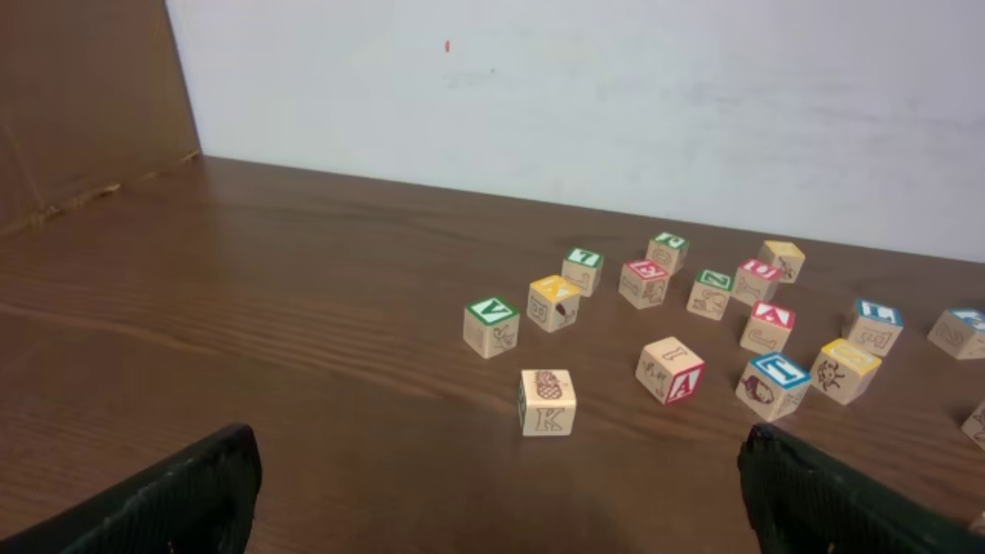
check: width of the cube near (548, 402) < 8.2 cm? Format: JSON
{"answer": true}

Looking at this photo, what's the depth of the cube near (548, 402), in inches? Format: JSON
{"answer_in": 11.6}

